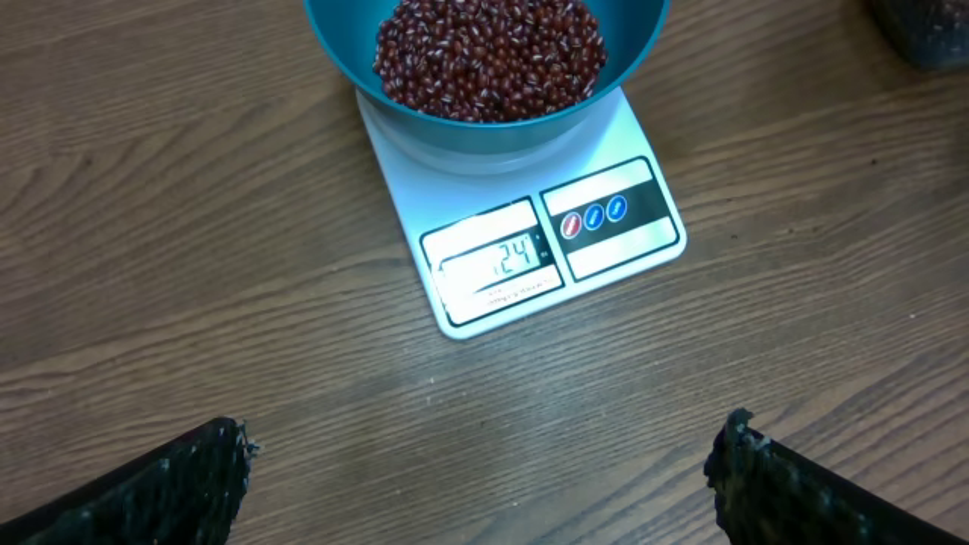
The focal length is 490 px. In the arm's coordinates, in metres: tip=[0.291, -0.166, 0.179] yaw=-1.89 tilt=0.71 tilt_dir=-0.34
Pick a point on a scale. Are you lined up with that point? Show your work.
Scale: at (529, 250)
Where the gripper would land, going straight down: (476, 417)
Gap right in the picture ≈ 0.026 m
Gap up in the picture ≈ 0.092 m
Picture right, in the arm's axes = (cos(yaw), sin(yaw)) = (cos(-1.89), sin(-1.89)) = (-0.314, -0.949)
Picture up, in the arm's axes = (-sin(yaw), cos(yaw)) = (0.949, -0.314)
Move = gap right × picture right + gap up × picture up = 0.026 × (-0.314, -0.949) + 0.092 × (0.949, -0.314) = (0.079, -0.054) m
Goal = tip + move = (0.291, -0.166) + (0.079, -0.054) = (0.370, -0.220) m
Distance to move = √(0.079² + (-0.054)²) = 0.096 m
Lined up (within 0.02 m)? 0.096 ≥ 0.02, so no
